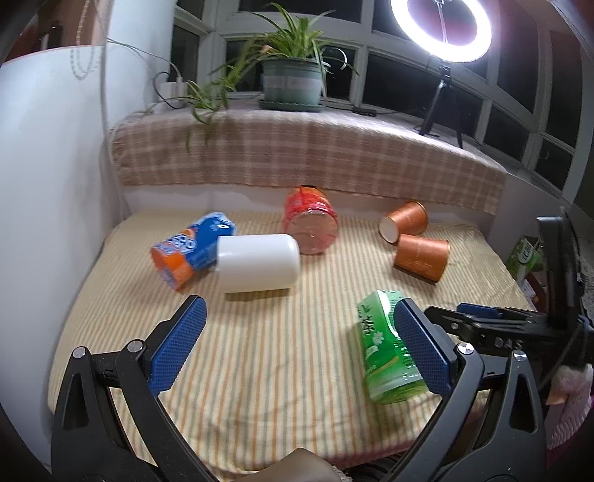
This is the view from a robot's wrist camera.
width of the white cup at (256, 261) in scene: 3.8 inches
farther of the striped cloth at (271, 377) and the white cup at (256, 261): the white cup
